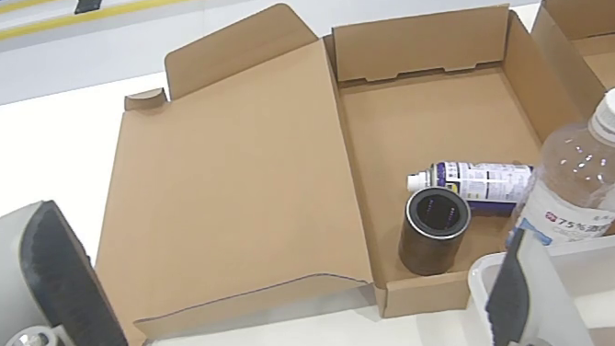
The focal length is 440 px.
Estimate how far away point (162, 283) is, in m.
0.410
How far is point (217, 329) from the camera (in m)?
0.398
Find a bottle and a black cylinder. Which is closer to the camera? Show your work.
Bottle: pixel (590, 169), depth ≈ 27.8 cm
Black cylinder: pixel (435, 217), depth ≈ 37.1 cm
Compare the depths: 27.8 < 37.1
Closer to the camera: bottle
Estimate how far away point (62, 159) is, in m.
0.541
